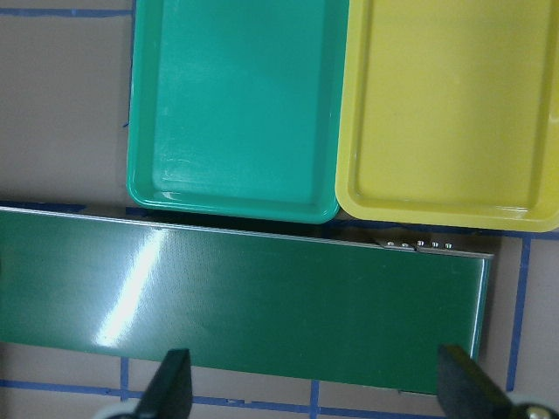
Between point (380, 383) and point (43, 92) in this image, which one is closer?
point (380, 383)

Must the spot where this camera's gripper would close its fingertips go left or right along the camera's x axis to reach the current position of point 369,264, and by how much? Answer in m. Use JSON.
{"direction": "right", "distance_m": 0.080}

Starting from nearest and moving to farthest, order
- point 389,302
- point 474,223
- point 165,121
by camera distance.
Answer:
point 389,302, point 474,223, point 165,121

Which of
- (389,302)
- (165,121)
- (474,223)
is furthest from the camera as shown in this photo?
(165,121)

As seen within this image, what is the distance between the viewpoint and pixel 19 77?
499 mm

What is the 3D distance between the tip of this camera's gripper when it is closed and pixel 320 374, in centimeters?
29.8

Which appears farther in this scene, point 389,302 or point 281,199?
point 281,199

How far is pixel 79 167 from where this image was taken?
1.654 ft

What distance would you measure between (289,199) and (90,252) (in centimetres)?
23.0

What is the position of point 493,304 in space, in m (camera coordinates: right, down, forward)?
(0.255, 0.114, 0.487)

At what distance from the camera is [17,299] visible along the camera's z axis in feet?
1.468

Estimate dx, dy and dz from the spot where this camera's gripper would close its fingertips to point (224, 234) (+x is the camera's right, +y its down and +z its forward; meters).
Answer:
(-0.072, -0.032, 0.267)

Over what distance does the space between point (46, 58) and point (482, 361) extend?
649mm

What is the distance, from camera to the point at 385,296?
42.2 centimetres

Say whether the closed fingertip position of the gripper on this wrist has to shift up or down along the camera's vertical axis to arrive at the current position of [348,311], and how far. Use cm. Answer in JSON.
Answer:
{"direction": "down", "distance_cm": 4.9}

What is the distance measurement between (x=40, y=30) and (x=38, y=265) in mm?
287

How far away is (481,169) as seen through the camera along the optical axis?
0.474 m

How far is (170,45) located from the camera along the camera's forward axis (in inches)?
19.00

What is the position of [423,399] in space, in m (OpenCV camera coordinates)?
(0.175, 0.235, 0.501)

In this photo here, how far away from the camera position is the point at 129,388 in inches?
20.64

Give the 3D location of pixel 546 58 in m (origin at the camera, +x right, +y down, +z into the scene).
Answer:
(0.301, -0.171, 0.458)

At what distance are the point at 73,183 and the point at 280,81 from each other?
0.937 ft

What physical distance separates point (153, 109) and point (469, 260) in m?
0.392

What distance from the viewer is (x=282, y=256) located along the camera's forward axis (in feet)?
1.397

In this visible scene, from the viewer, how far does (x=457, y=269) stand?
1.363 ft

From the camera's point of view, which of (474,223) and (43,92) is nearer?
(474,223)

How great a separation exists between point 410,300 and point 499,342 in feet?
0.533
